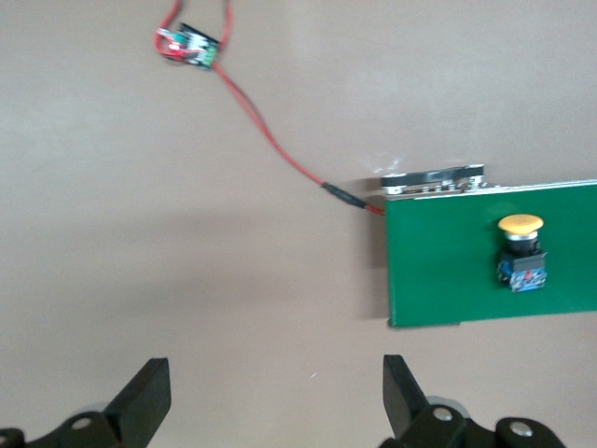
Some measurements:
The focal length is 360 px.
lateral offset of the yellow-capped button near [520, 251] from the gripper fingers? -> 24.1 centimetres right to line up with the yellow-capped button near [520, 251].
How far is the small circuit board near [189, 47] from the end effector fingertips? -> approx 37.7 centimetres
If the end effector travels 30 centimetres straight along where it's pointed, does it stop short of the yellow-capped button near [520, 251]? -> no
